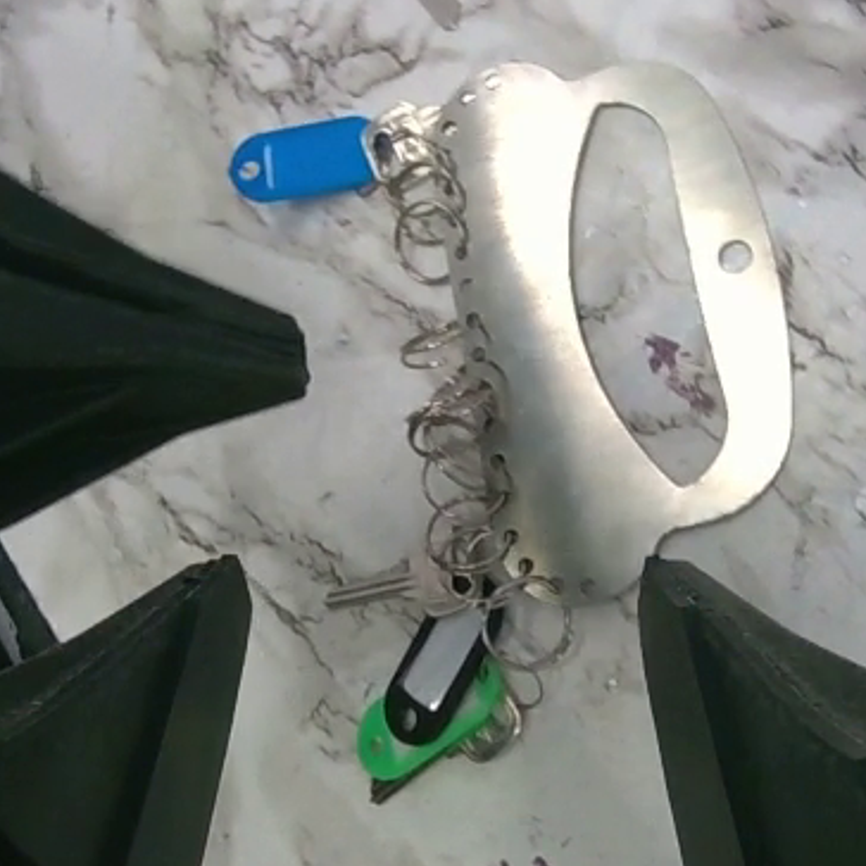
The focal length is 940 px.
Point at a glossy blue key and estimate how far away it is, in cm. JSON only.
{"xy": [305, 160], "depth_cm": 27.9}
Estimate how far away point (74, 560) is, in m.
0.321
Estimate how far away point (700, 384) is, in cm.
22.9
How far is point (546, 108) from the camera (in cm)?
25.6
